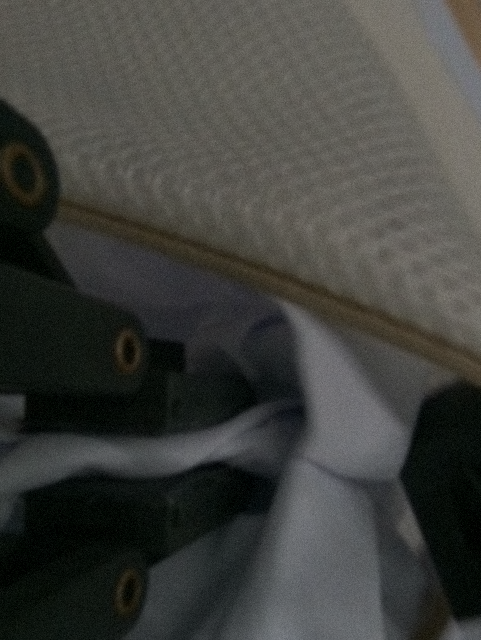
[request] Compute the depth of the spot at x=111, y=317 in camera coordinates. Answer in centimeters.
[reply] about 6.7 centimetres
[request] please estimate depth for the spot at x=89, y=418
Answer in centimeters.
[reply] about 7.5 centimetres
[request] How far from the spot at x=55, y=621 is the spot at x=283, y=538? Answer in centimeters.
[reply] about 4.0 centimetres
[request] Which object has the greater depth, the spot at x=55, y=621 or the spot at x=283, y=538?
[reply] the spot at x=283, y=538
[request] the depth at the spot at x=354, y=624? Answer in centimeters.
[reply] about 8.0 centimetres
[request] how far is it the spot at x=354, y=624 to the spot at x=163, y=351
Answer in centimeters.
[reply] about 5.4 centimetres
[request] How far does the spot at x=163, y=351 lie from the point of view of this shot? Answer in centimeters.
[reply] about 8.7 centimetres
